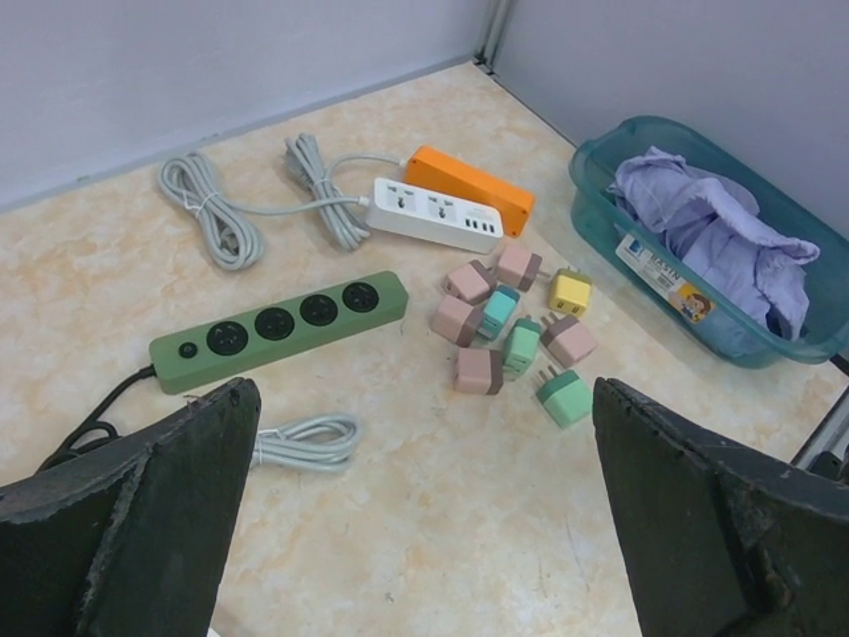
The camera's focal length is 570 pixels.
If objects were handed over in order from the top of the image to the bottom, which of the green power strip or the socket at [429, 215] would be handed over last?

The green power strip

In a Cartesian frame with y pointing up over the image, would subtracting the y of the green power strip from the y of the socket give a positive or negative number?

Positive

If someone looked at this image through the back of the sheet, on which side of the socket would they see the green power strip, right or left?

Right

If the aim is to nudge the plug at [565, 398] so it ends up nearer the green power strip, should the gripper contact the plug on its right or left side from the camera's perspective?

Right

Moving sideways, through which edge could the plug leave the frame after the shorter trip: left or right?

Right

